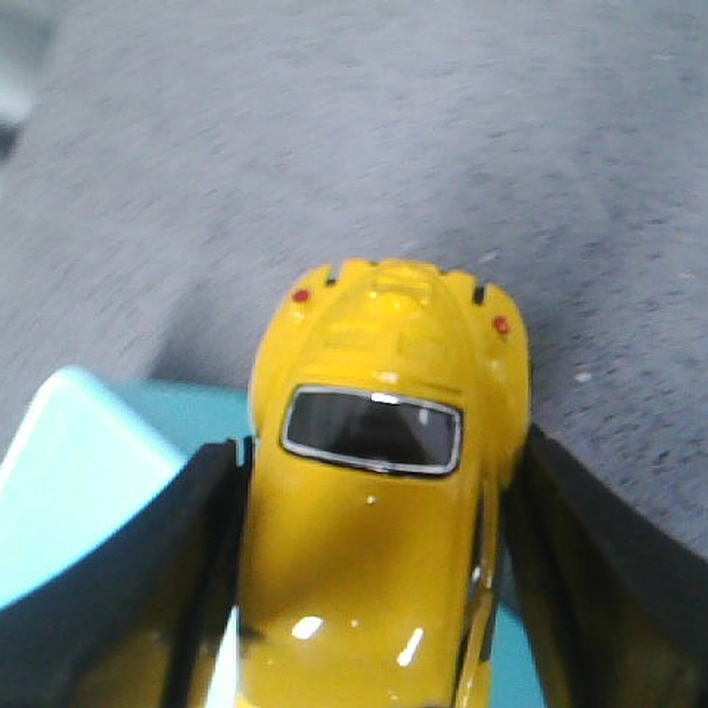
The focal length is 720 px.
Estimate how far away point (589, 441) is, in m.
0.279
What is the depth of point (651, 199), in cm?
27.3
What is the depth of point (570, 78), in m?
0.288
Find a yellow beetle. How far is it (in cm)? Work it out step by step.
Location: (391, 391)
Edges: (252, 480), (499, 493)
Apparent size = sqrt((499 - 252)^2 + (493 - 480)^2) = 247 px
Real size ≈ 3.7 cm
Distance from the camera = focal length * real size / apparent size = 720 * 3.7 / 247 = 10.8 cm
